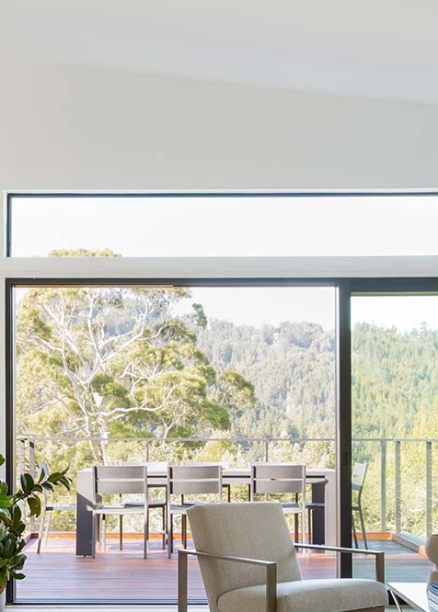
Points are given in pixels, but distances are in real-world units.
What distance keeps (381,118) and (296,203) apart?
0.79 m

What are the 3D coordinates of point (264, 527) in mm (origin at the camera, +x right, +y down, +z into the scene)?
(242, 1184, 5746)

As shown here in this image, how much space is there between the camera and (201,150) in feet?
22.9

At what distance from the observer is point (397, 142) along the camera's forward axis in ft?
23.0

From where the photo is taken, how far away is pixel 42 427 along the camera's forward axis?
39.0ft

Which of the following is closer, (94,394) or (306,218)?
(306,218)

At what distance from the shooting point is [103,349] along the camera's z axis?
1213cm

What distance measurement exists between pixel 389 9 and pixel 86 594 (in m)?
4.44

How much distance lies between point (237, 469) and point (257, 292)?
2.01 meters

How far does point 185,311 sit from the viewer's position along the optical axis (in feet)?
40.0

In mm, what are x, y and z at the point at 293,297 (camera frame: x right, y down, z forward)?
(796, -95, 11499)

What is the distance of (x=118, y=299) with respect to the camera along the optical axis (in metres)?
12.1

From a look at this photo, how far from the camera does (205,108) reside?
23.0 feet

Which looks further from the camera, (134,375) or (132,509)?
(134,375)

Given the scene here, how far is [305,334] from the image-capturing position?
11785mm

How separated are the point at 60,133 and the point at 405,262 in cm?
241

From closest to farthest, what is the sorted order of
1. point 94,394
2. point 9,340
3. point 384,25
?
1. point 384,25
2. point 9,340
3. point 94,394

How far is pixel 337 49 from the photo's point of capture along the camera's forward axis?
6.07 m

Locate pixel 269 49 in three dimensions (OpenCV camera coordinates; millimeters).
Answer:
(294, -1505, 6196)

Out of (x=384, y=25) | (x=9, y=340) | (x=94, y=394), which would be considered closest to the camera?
(x=384, y=25)

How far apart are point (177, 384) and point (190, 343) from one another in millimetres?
498

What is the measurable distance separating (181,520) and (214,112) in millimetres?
4027

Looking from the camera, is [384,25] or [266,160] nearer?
[384,25]
